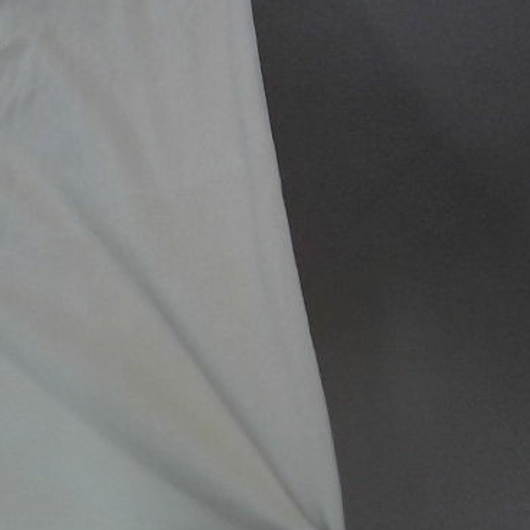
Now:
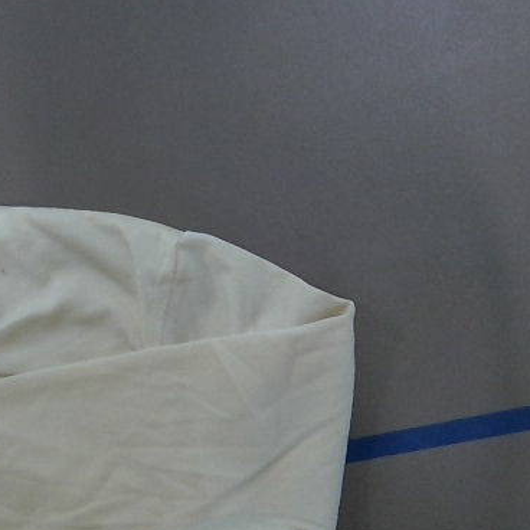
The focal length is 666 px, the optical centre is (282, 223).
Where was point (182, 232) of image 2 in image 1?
out of view
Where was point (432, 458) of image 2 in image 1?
out of view
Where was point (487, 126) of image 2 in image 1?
out of view
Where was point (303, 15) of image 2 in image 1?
out of view
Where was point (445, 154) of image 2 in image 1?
out of view
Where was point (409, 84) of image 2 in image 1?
out of view
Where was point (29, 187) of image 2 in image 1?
out of view
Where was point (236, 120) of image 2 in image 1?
out of view
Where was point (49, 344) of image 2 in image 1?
out of view
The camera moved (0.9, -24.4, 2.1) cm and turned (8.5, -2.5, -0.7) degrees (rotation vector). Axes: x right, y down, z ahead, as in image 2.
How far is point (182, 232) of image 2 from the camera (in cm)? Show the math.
In image 1: out of view, so can't triangulate
Estimated depth ≈ 31.3 cm
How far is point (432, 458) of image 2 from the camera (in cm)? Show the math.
In image 1: out of view, so can't triangulate
Estimated depth ≈ 28.9 cm
